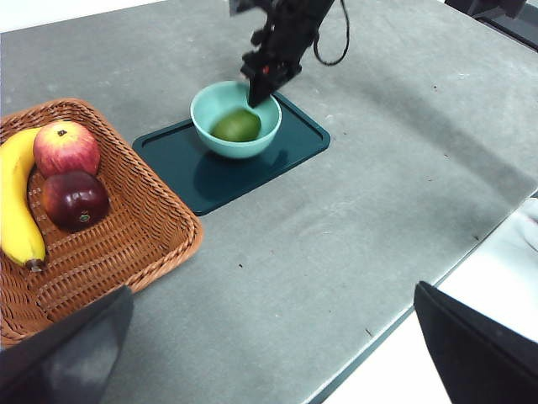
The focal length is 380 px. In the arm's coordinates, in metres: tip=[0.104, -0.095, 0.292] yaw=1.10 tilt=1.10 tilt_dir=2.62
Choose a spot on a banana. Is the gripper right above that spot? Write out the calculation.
Banana: at (17, 211)
Where the gripper would land: below the image
Gap right in the image ≈ -0.248 m
Gap up in the image ≈ 0.199 m
Image right, in the arm's axes = (cos(yaw), sin(yaw)) = (cos(1.10), sin(1.10)) = (0.454, 0.891)
Image up, in the arm's axes = (-sin(yaw), cos(yaw)) = (-0.891, 0.454)
Move = gap right · image right + gap up · image up = -0.248 · (0.454, 0.891) + 0.199 · (-0.891, 0.454) = (-0.290, -0.131) m
Target = tip + move = (0.104, -0.095) + (-0.290, -0.131) = (-0.186, -0.226) m
Length of the move = √((-0.290)² + (-0.131)²) = 0.318 m
Lined up (within 0.02 m)? 0.318 ≥ 0.02, so no
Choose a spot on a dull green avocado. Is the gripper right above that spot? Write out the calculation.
Dull green avocado: at (236, 126)
Where the gripper would land: below the image
Gap right in the image ≈ -0.034 m
Gap up in the image ≈ 0.371 m
Image right, in the arm's axes = (cos(yaw), sin(yaw)) = (cos(1.10), sin(1.10)) = (0.454, 0.891)
Image up, in the arm's axes = (-sin(yaw), cos(yaw)) = (-0.891, 0.454)
Move = gap right · image right + gap up · image up = -0.034 · (0.454, 0.891) + 0.371 · (-0.891, 0.454) = (-0.346, 0.138) m
Target = tip + move = (0.104, -0.095) + (-0.346, 0.138) = (-0.242, 0.043) m
Length of the move = √((-0.346)² + 0.138²) = 0.373 m
Lined up (within 0.02 m)? 0.373 ≥ 0.02, so no
